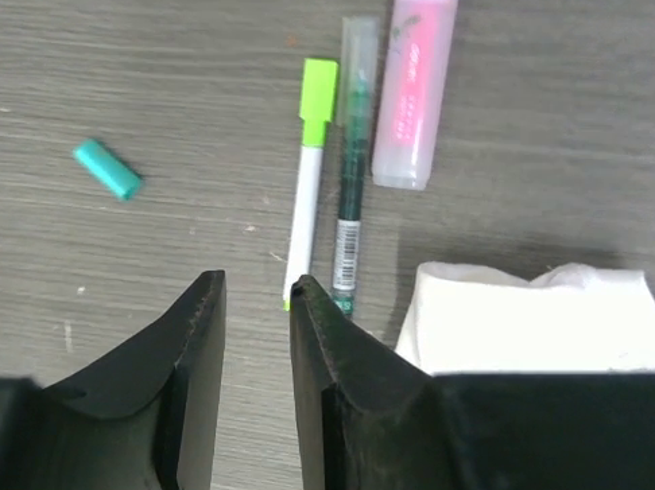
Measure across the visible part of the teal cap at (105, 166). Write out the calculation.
Physical size ≈ 3.1 cm
Endpoints: (80, 145), (134, 191)
Size in pixels = √((134 - 80)² + (191 - 145)²) = 71 px
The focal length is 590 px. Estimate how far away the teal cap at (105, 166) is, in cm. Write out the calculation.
Depth = focal length · physical size / size in pixels = 590 · 3.1 / 71 = 25.8 cm
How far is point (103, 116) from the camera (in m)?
0.259
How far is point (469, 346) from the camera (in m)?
0.217
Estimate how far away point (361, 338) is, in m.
0.098
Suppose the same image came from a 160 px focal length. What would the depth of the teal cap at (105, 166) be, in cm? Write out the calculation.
Depth = focal length · physical size / size in pixels = 160 · 3.1 / 71 = 7.0 cm
